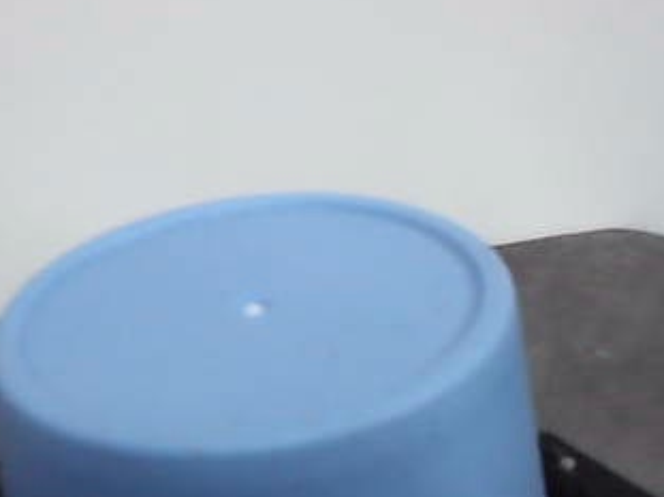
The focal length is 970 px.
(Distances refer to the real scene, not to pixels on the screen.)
- Q: distance between pixel 615,20 and pixel 528,195? Spell it out.
- fifteen centimetres
- Depth-wise, which is further back, pixel 615,20 or pixel 99,412?
- pixel 615,20
- How far off is pixel 171,69 from whoever took this picture? Spell it out.
- sixty-three centimetres
- Guess how far pixel 361,111 is from the lens. Spell it out.
- seventy centimetres
- Which is nearer to the camera, would you say: pixel 223,478 or pixel 65,222?
- pixel 223,478
